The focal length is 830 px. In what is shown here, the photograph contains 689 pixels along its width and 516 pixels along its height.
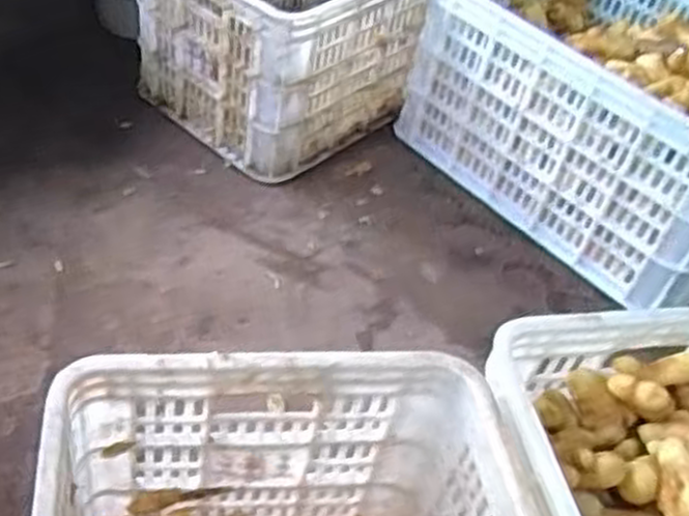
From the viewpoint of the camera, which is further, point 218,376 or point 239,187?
point 239,187

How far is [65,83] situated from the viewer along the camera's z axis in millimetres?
1400

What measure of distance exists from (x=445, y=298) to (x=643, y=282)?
0.262 metres

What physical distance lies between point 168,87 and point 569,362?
0.824 metres

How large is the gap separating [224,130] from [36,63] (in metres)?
0.395

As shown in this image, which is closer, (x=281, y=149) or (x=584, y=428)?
(x=584, y=428)

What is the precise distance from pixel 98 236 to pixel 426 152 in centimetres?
55.5

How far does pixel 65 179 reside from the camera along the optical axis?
1233 mm

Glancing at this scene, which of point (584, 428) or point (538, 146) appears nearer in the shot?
point (584, 428)

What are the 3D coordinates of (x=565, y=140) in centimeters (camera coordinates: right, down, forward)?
(29.6, -16.1, 121.5)

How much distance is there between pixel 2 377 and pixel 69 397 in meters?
0.384

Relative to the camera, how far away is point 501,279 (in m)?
1.259

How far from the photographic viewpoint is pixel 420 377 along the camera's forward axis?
727 millimetres

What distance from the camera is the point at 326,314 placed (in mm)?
1130

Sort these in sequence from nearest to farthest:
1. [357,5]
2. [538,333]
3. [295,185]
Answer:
[538,333]
[357,5]
[295,185]

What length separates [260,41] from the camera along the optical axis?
1147 millimetres

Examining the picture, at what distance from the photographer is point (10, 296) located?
1046 millimetres

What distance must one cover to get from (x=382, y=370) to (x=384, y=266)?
1.714 ft

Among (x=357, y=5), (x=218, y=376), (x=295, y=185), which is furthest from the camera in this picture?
(x=295, y=185)

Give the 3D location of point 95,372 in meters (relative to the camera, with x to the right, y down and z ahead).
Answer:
(-0.200, 0.092, 0.645)

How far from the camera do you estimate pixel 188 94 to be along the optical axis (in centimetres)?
133.6

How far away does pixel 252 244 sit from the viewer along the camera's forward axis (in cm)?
120.6

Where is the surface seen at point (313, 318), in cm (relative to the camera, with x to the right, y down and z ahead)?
(-4.4, 8.2, 112.0)
